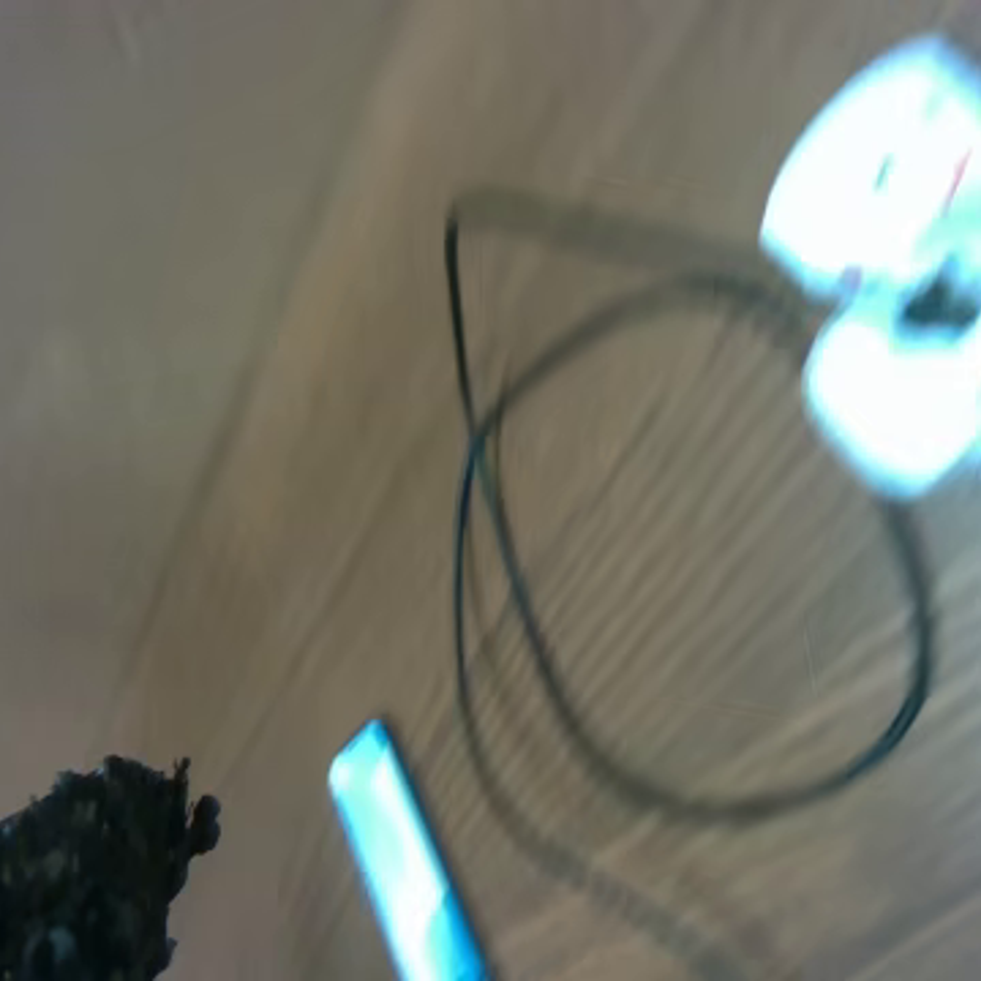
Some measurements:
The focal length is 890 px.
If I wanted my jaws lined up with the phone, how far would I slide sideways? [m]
left: 0.102
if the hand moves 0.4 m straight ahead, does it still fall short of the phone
Nope
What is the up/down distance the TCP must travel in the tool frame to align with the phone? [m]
down: 0.340
